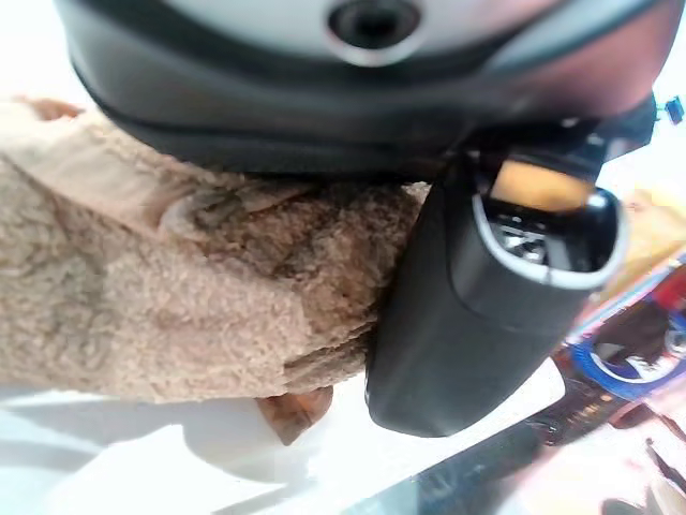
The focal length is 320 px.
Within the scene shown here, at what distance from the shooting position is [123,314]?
0.08 m

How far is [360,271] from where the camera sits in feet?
0.25

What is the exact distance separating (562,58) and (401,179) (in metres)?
0.04

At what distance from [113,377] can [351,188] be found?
0.244ft

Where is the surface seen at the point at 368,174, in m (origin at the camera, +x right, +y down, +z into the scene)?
(0.002, -0.021, 0.070)

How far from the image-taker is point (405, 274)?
0.07 metres

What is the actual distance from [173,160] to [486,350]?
7.5cm

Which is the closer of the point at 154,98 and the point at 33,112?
the point at 154,98

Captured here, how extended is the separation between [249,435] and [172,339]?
0.226ft

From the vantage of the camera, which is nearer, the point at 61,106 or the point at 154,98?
the point at 154,98

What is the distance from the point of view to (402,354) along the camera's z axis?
0.07m

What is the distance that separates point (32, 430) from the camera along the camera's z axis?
0.10 metres

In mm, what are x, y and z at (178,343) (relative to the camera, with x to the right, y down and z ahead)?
(-44, 17, 77)

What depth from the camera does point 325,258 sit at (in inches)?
2.88

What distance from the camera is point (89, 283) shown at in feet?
0.24

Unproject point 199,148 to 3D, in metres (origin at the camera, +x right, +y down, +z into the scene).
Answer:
(-0.030, -0.023, 0.061)

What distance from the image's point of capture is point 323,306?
0.246 ft

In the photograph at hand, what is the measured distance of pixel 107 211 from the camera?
0.227ft

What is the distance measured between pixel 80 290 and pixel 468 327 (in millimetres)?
86

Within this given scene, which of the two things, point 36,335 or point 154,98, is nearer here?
point 154,98

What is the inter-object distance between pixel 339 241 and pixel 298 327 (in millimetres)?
22
